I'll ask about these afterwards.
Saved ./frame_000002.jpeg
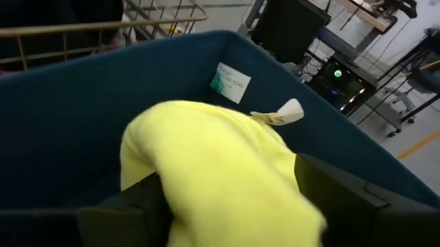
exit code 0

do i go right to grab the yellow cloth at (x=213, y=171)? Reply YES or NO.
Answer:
NO
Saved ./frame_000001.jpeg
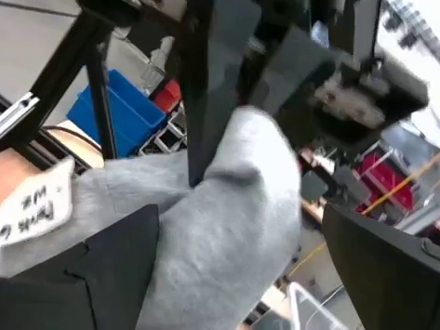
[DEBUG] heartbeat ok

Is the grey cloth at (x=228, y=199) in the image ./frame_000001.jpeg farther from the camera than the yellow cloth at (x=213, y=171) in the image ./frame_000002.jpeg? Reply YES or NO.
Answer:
YES
